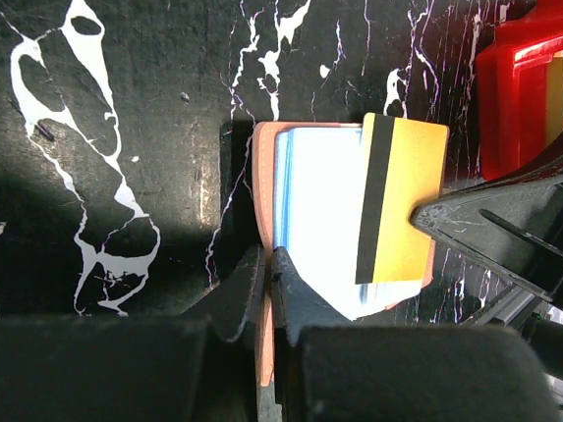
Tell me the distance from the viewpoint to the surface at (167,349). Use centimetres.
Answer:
3.2
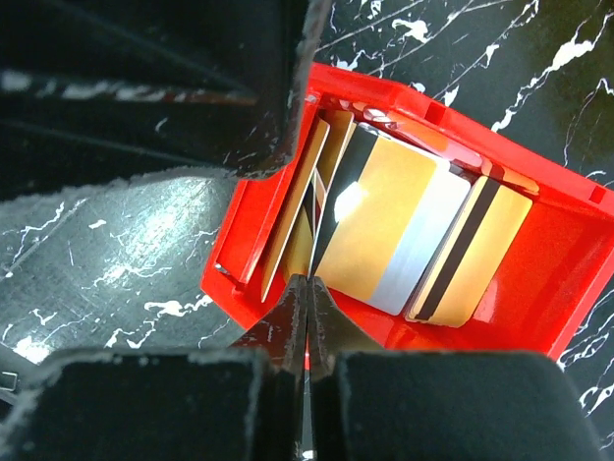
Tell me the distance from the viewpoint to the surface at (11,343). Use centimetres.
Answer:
21.9
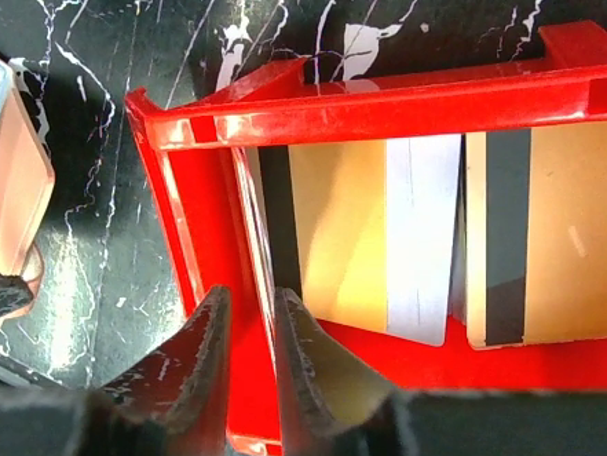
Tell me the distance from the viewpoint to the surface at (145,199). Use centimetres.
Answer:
24.9
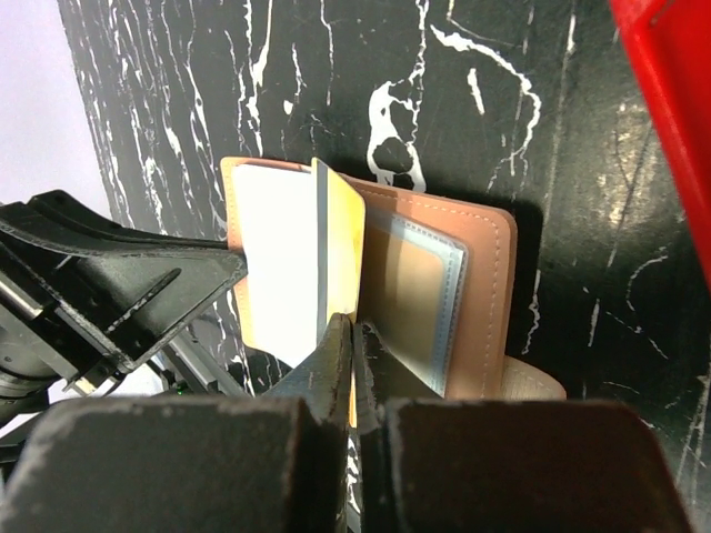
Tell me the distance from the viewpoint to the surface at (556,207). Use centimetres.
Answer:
9.9
